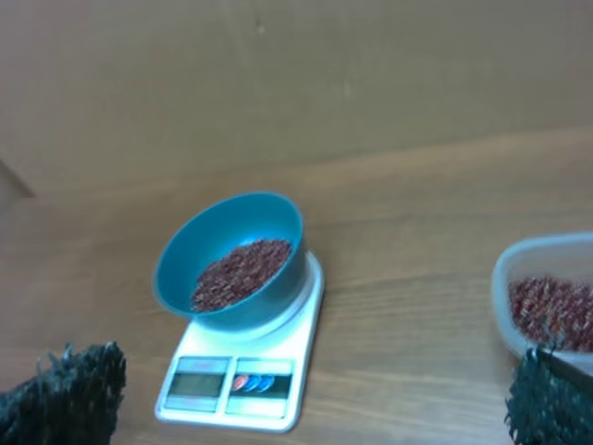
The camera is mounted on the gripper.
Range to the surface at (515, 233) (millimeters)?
433 millimeters

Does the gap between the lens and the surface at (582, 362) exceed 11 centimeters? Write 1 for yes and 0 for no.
1

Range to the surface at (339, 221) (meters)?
0.551 meters

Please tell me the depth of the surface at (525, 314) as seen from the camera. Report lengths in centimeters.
32.3 centimeters

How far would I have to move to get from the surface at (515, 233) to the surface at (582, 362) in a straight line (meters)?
0.205 meters

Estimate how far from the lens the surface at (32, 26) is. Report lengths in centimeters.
66.3 centimeters

